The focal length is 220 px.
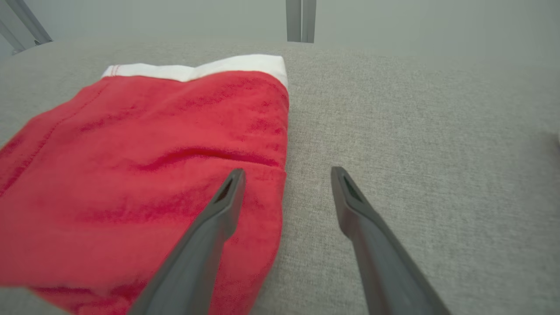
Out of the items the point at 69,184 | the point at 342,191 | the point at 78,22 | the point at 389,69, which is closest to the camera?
the point at 342,191

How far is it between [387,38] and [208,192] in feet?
1.95

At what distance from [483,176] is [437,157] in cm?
3.0

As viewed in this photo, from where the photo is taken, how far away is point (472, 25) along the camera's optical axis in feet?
1.48

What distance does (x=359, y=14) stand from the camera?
50.1 centimetres

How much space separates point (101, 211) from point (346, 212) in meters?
0.12

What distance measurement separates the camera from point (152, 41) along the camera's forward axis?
330 millimetres

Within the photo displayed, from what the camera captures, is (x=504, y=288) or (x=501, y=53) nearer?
(x=504, y=288)

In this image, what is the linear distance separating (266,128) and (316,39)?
0.54m

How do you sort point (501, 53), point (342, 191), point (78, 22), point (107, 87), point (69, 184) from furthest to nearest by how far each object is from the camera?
point (78, 22)
point (501, 53)
point (107, 87)
point (69, 184)
point (342, 191)

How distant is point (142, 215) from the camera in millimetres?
108

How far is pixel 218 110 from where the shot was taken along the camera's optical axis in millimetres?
138

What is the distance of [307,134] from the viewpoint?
170 millimetres

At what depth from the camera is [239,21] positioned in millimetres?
594

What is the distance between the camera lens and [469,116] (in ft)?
0.58

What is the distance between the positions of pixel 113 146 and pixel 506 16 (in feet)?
2.33

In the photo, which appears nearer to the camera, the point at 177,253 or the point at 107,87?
the point at 177,253

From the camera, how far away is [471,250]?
0.11 m

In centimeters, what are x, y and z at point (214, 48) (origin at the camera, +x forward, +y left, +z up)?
(29.4, 8.9, 14.7)

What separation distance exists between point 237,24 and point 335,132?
581mm

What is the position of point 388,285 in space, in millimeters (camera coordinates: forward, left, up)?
(56, -29, -34)

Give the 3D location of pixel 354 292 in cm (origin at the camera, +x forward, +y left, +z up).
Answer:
(10.4, -3.7, -6.7)

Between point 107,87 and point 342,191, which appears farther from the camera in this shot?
point 107,87
